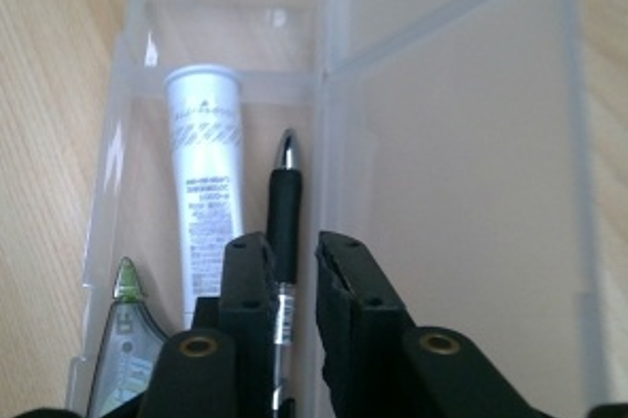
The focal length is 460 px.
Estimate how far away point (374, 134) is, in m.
0.17
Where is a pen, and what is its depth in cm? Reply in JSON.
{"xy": [285, 211], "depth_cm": 14.9}
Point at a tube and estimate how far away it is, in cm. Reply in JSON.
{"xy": [204, 183], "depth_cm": 13.7}
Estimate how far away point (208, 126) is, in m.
0.14
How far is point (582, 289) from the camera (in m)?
0.16
